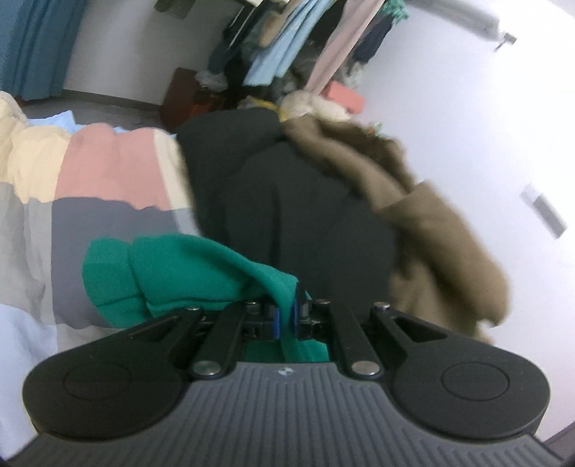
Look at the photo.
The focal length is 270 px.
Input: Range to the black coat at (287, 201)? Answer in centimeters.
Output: 33.2
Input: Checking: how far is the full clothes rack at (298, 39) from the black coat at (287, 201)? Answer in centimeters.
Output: 102.4
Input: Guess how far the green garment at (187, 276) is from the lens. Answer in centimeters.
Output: 11.4
